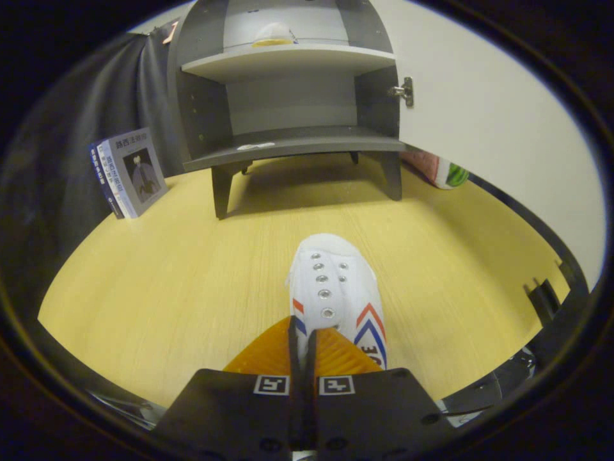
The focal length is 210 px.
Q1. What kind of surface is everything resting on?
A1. The things are on a pale, wood-look tabletop.

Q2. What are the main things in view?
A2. A shoe, an open cabinet, books and a gripper

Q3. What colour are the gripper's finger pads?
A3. Orange

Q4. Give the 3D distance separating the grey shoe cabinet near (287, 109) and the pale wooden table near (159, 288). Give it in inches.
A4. They're about 20.6 inches apart.

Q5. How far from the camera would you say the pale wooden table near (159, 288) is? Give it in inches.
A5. It's 8.9 inches away.

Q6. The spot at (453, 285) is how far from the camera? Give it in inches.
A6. Roughly 8.1 inches.

